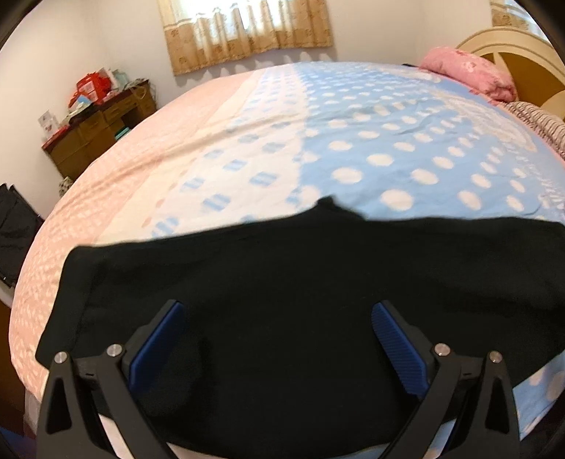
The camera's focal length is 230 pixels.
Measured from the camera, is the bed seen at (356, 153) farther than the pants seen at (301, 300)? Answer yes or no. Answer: Yes.
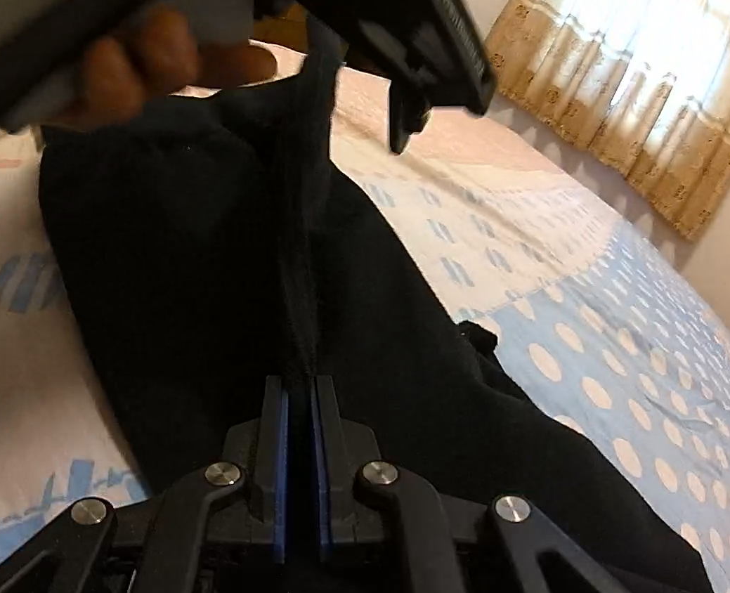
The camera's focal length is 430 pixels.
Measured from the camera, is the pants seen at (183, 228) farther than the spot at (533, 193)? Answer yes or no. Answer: No.
